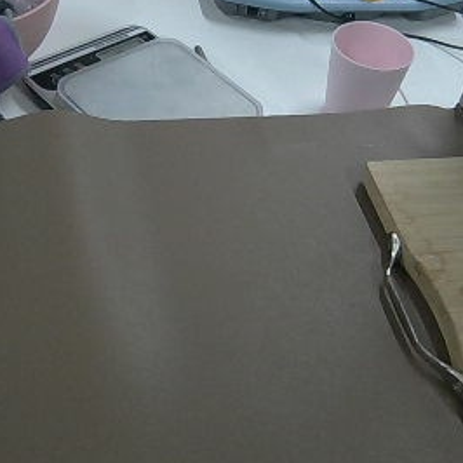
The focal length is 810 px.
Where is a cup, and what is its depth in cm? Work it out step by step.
Pixel: (371, 53)
Edges: (330, 65), (405, 73)
Size in pixels = √((405 − 330)² + (73 − 65)²) = 75 px
True size ≈ 6.6 cm
Depth = focal length × true size ÷ size in pixels = 810 × 6.6 ÷ 75 = 71.3 cm
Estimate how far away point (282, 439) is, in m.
0.420
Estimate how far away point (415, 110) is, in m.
0.629
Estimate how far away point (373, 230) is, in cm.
53.7
